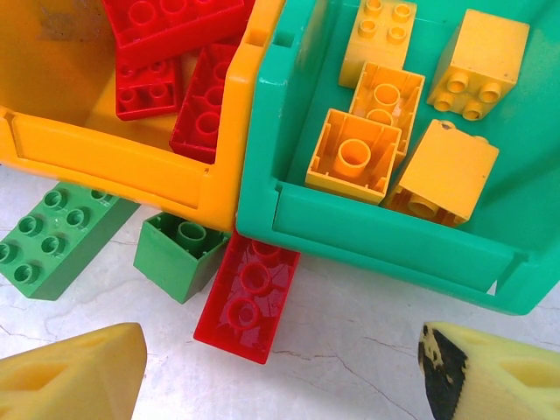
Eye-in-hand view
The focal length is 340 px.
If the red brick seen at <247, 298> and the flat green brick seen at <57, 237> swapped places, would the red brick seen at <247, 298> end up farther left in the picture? yes
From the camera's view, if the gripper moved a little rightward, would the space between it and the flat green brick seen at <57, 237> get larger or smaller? larger
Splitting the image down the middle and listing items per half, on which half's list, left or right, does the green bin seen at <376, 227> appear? right
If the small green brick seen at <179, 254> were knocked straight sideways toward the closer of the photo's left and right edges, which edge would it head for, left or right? left
